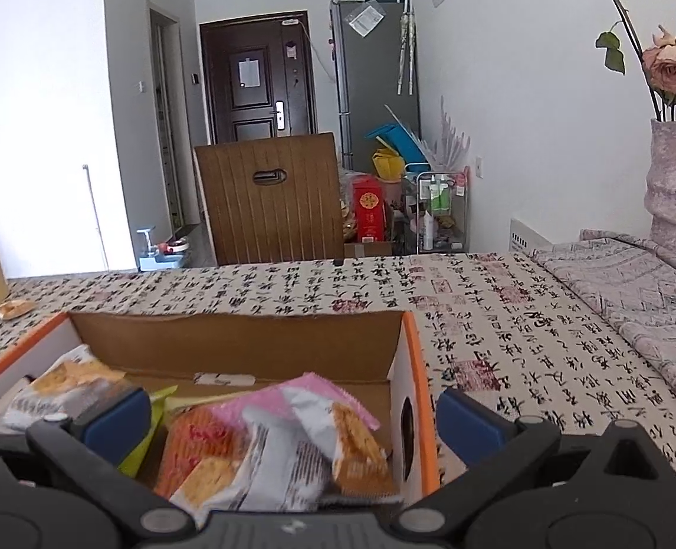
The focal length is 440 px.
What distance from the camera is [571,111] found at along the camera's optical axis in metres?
0.99

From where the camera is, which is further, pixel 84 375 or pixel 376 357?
pixel 376 357

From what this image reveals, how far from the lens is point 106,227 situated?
8.499 feet

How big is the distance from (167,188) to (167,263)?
0.95 meters

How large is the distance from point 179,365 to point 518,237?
4.334 ft

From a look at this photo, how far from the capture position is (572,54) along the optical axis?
0.92 metres

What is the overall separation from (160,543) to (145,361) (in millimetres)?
367

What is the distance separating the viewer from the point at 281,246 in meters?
1.20

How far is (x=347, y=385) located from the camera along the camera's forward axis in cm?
36.4

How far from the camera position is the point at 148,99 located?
9.642 ft

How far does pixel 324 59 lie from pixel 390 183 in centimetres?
242.1

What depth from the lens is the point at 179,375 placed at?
37.8 centimetres

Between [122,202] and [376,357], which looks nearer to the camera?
[376,357]

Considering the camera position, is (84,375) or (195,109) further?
(195,109)

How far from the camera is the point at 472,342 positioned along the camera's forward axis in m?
0.42

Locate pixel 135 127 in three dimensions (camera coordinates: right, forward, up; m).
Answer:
(-1.395, 2.733, 1.049)

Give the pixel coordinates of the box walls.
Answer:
[412,394]

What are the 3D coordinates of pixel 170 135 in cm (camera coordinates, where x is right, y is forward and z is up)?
(-145.1, 353.2, 124.0)
